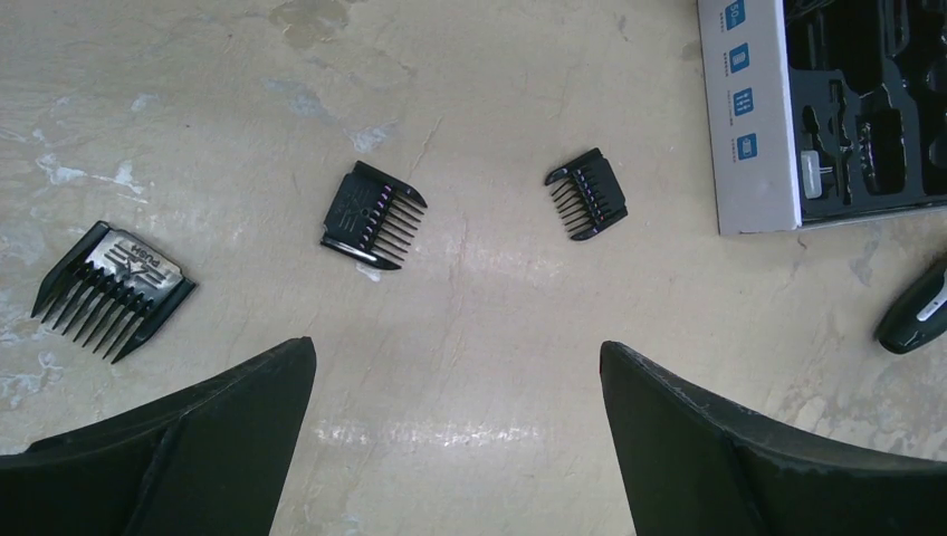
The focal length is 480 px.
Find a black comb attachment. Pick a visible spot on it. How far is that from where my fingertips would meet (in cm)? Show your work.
Where the fingertips would meet: pixel (455, 351), depth ≈ 14.8 cm
Black comb attachment: pixel (586, 192), depth ≈ 30.4 cm
Ahead = object depth - fingertip depth = 30.4 - 14.8 = 15.6 cm
Right of the fingertips ≈ 7.5 cm
Down from the fingertips ≈ -7.5 cm
Distance = √(ahead² + right² + down²) = √(15.6² + 7.5² + (-7.5)²) = 18.9 cm
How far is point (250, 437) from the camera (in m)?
0.106
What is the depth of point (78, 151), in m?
0.220
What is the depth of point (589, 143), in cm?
31.5
